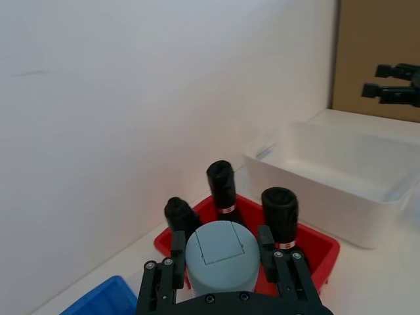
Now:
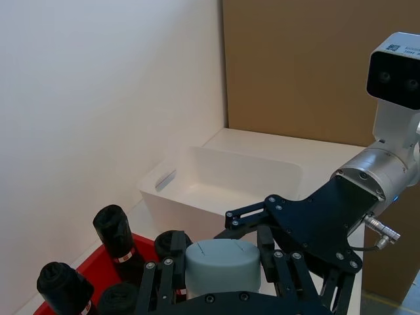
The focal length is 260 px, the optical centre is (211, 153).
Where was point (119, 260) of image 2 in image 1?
[223, 210]
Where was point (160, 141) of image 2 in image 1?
[262, 114]
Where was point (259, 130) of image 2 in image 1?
[369, 113]
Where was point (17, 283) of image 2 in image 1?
[141, 215]
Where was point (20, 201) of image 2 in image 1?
[149, 149]
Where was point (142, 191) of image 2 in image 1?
[246, 156]
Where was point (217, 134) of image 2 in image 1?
[320, 114]
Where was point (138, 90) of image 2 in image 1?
[248, 62]
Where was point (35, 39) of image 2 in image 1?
[172, 11]
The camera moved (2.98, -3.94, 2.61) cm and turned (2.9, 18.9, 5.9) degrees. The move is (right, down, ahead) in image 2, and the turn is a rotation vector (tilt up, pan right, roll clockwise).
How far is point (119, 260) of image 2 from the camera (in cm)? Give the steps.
In image 1: (223, 210)
Lens distortion: small
Without the rotation = (223, 210) rotated by (-2.9, -18.9, -5.9) degrees = (142, 229)
Shift in y = 229 - 260 = -31 px
Pixels from centre = 229 - 153 = 76 px
Depth = (focal length * move down - pixels from centre * move ahead) / shift = (260 * (-3.94) - 76 * 2.61) / (-31) = (-1024.4 - 198.36) / (-31) = -1222.76 / (-31) = 39.4 cm
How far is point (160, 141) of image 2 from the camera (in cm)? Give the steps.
In image 1: (262, 114)
Lens distortion: small
Without the rotation = (262, 114) rotated by (-2.9, -18.9, -5.9) degrees = (172, 127)
Shift in y = 127 - 141 = -14 px
Pixels from centre = 127 - 153 = -26 px
Depth = (focal length * move down - pixels from centre * move ahead) / shift = (260 * (-3.94) - (-26) * 2.61) / (-14) = (-1024.4 - (-67.86)) / (-14) = -956.54 / (-14) = 68.3 cm
